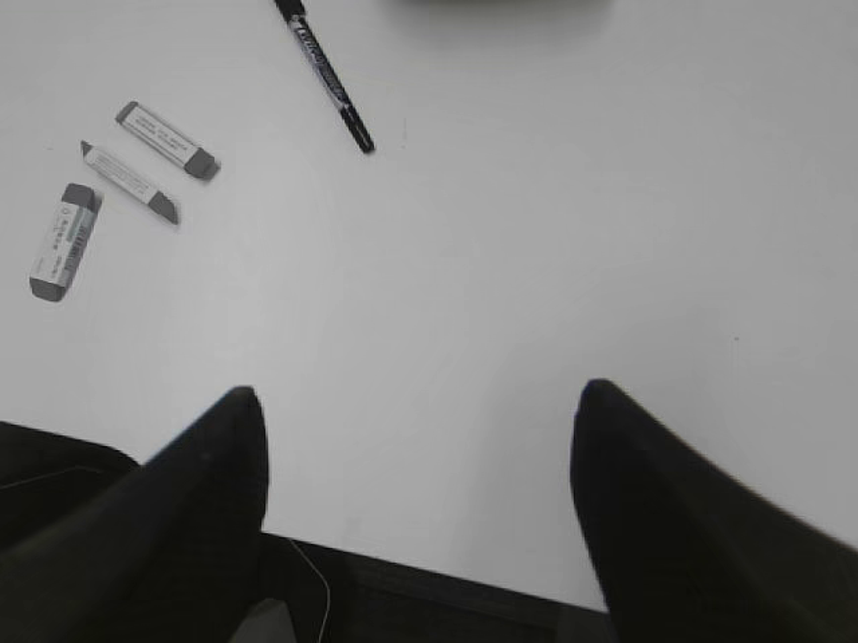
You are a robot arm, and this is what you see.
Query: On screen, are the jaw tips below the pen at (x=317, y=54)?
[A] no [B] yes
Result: B
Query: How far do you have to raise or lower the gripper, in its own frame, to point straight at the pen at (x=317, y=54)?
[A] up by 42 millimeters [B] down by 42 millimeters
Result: A
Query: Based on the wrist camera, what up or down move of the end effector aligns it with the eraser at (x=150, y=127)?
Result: up by 5 millimeters
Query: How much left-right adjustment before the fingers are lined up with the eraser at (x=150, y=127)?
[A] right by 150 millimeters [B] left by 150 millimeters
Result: B
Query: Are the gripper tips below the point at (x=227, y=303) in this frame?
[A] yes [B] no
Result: A
